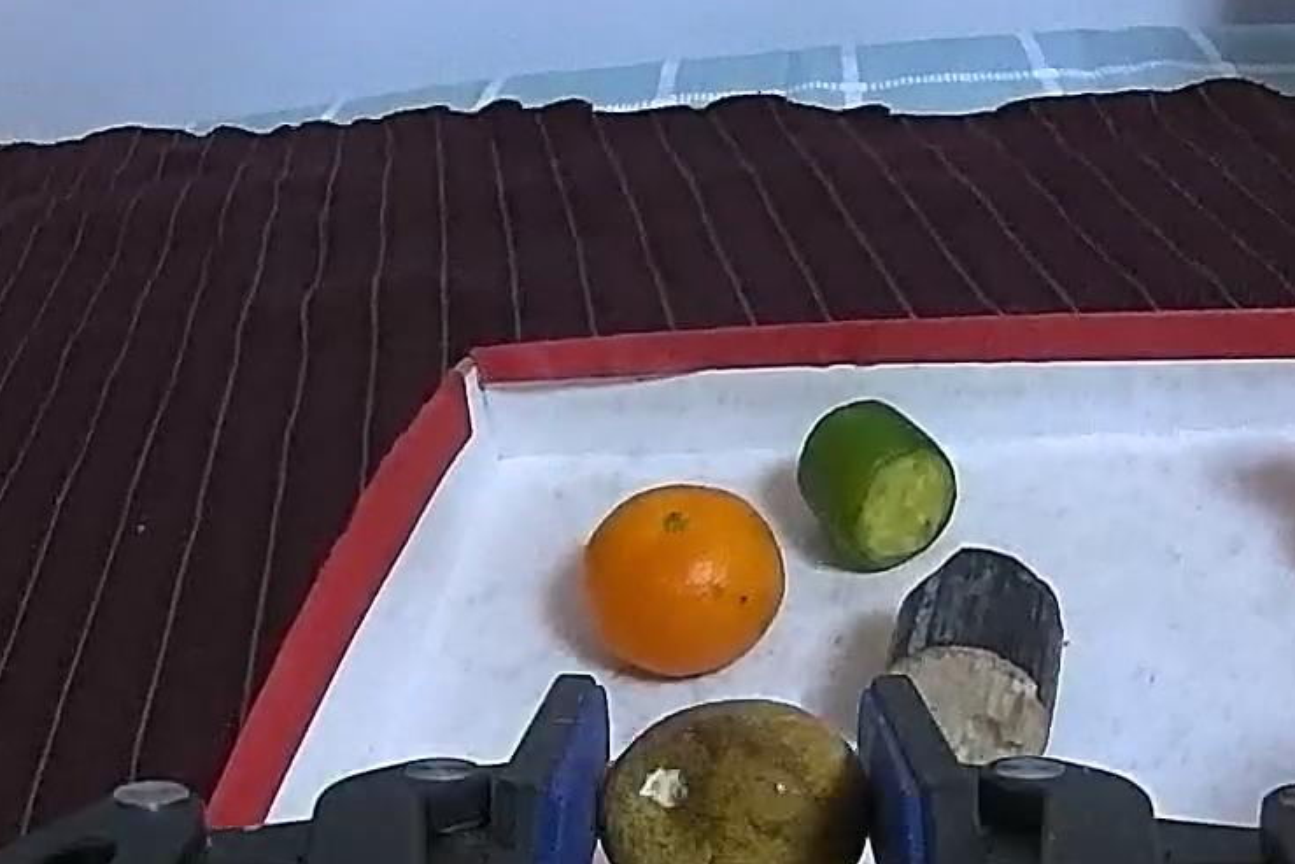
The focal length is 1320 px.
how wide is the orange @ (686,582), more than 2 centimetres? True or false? True
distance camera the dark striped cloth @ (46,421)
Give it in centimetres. 39.6 centimetres
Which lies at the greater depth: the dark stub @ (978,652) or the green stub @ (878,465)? The green stub
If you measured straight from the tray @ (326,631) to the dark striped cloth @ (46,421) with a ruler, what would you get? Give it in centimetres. 20.5 centimetres
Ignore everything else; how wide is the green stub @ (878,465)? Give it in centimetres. 3.3 centimetres
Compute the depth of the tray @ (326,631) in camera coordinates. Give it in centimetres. 25.8 centimetres
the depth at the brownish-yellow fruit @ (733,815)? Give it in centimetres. 12.3 centimetres
